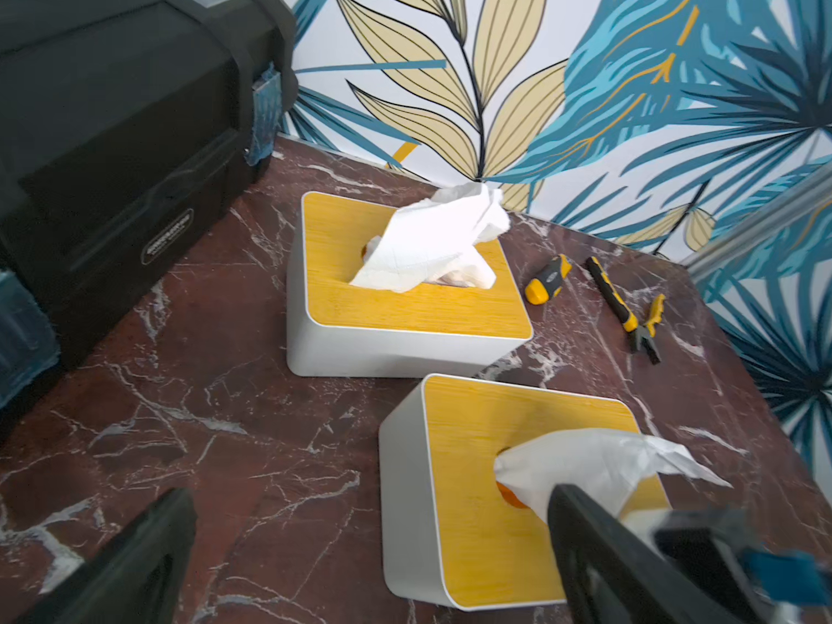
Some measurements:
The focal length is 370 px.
Would you say the tissue box at (465,546) is left or right of the gripper?
right
Which way in the onboard image, up or down, gets the tool pointing at the tissue box at (465,546)?
down
What's the approach distance from the fingertips to the tissue box at (465,546)? In inches, please. Digits only.
2.8
